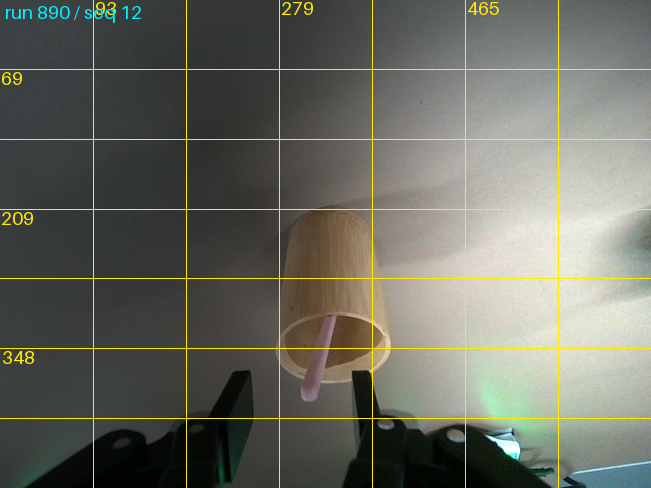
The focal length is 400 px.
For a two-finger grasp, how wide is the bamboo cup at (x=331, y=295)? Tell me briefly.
Something like 7.8 centimeters.
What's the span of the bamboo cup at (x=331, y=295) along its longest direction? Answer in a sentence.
I'd say 14.8 centimeters.
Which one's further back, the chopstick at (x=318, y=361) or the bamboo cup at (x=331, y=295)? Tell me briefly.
Probably the bamboo cup.
